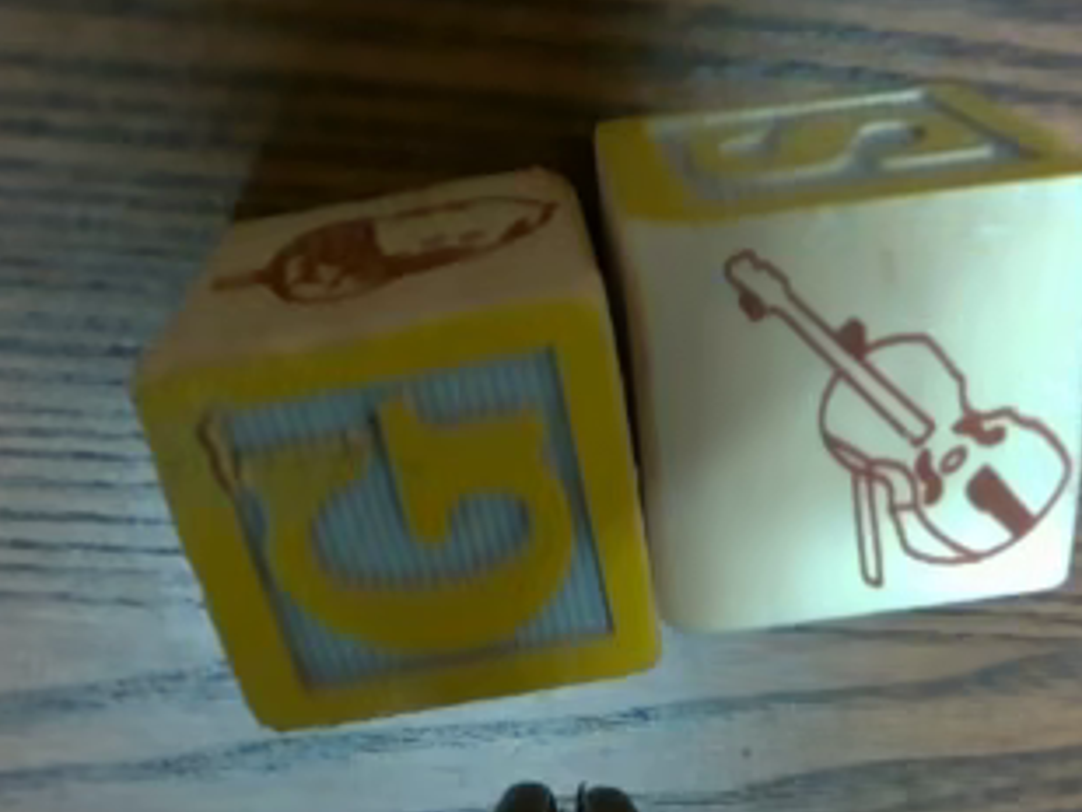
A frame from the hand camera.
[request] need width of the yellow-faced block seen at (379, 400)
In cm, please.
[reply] Around 2.9 cm.
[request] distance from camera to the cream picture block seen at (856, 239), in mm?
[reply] Around 68 mm.
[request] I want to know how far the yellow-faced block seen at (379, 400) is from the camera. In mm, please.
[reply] Around 70 mm.
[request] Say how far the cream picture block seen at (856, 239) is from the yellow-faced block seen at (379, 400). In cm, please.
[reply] Around 3.0 cm.
